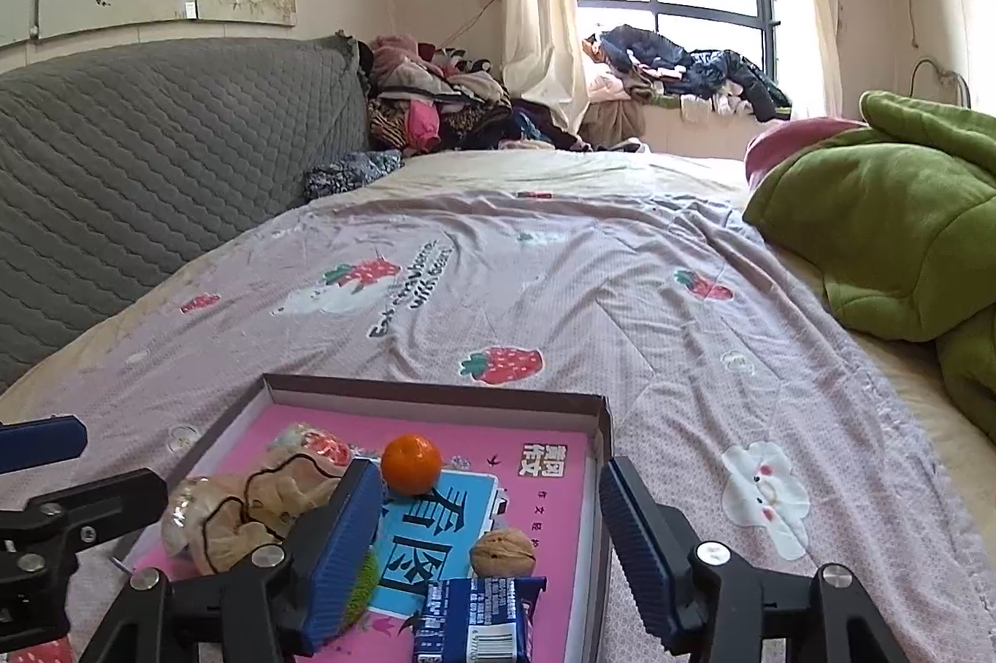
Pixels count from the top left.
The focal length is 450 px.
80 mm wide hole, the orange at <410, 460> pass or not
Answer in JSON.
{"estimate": true}
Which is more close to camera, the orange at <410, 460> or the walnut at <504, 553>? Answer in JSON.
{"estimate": "walnut"}
